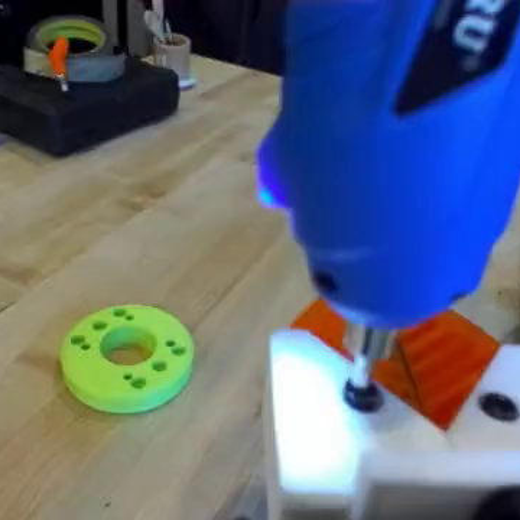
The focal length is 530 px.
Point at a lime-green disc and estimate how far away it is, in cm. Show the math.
Pixel: (123, 389)
Edges: (59, 358), (192, 358)
Apparent size = 192 - 59 = 133 px
Real size: about 8.7 cm
Distance = focal length * real size / apparent size = 530 * 8.7 / 133 = 34.7 cm
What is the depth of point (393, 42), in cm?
7.0
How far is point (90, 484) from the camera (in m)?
0.299
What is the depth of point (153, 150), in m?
0.660
